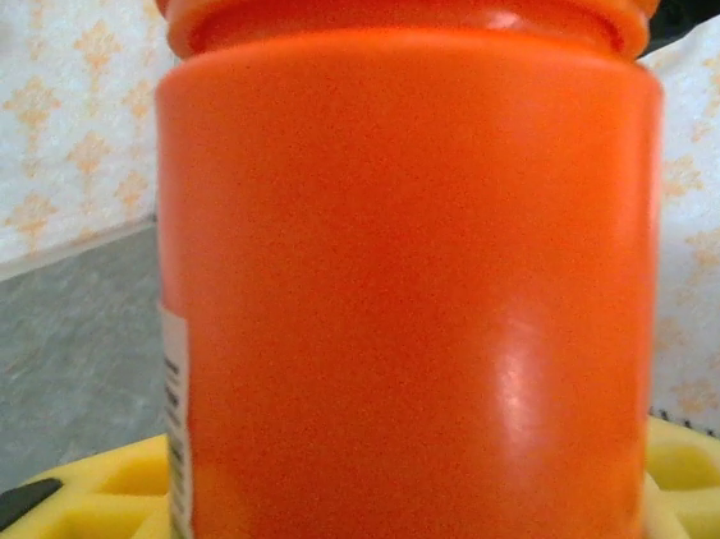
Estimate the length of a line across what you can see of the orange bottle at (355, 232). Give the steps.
True size ~ 5.4 cm
Opposite edges: (160, 232), (655, 232)
Size in the image = 655 - 160 = 495 px
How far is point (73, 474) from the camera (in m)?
0.065
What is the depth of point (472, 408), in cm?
4.6
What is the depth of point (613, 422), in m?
0.052
